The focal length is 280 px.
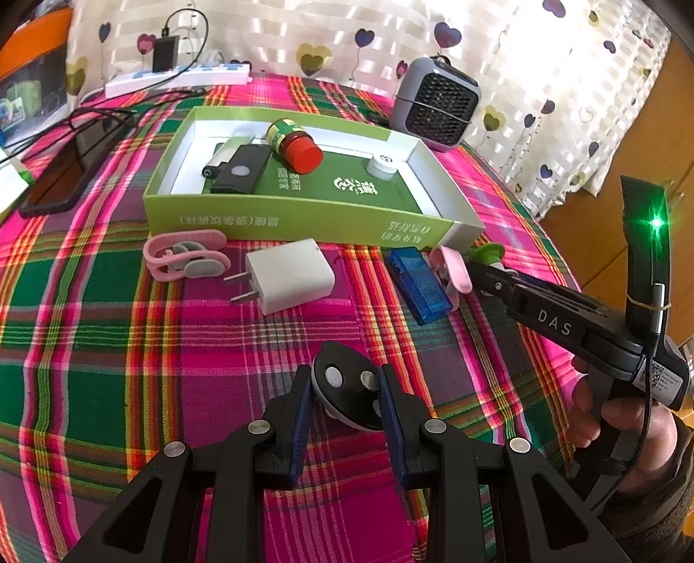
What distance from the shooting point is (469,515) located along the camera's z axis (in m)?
0.039

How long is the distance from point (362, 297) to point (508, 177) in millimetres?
887

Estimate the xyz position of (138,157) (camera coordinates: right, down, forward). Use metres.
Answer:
(-0.186, -0.117, 0.186)

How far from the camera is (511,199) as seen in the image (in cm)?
38.5

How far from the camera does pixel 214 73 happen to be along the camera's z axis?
1.045 feet

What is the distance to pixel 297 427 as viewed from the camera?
0.075m

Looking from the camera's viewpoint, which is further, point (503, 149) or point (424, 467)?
point (503, 149)

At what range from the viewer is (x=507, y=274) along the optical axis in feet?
0.549

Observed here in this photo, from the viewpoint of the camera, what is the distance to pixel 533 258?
28.9 cm

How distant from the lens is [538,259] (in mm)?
292

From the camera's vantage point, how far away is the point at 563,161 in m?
0.653

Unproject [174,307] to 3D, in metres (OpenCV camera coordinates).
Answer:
(-0.090, 0.012, 0.127)

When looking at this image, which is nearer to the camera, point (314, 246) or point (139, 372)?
point (139, 372)

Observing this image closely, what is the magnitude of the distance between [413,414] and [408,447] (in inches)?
0.60

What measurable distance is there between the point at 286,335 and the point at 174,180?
5.95 inches

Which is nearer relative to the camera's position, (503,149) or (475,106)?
(475,106)

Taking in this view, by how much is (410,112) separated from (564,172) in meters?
0.731
